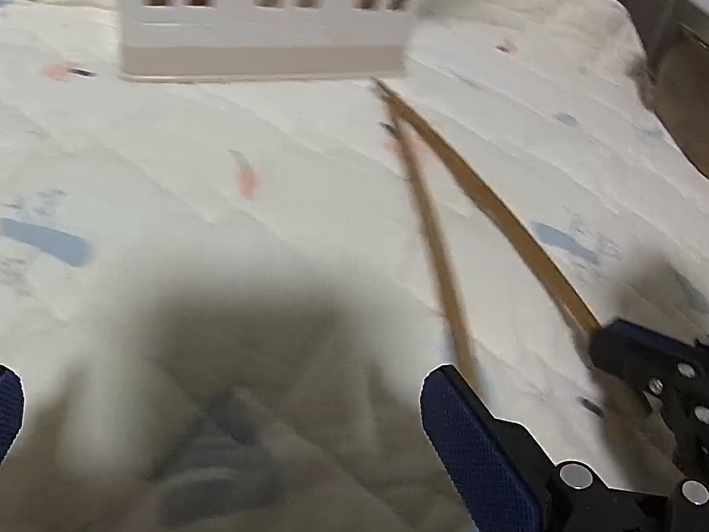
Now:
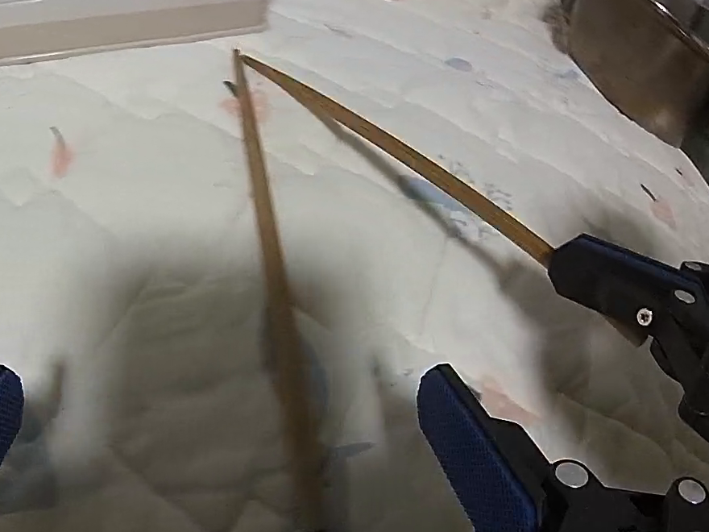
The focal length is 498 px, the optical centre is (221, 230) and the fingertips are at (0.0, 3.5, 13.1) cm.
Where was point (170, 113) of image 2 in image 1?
[337, 148]
